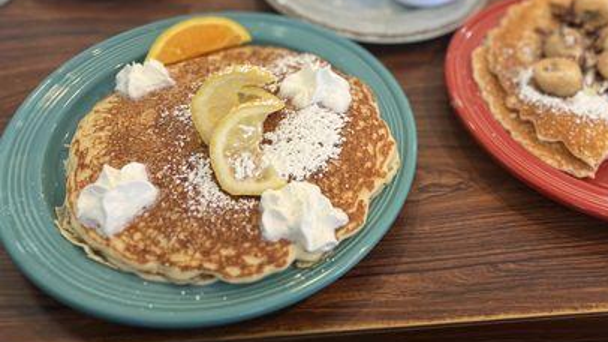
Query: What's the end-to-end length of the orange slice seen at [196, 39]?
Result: around 74 millimetres
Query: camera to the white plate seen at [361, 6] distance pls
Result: around 751 millimetres
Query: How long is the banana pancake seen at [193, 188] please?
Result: around 215 millimetres
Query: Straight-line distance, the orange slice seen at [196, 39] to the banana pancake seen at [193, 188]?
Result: around 136 millimetres
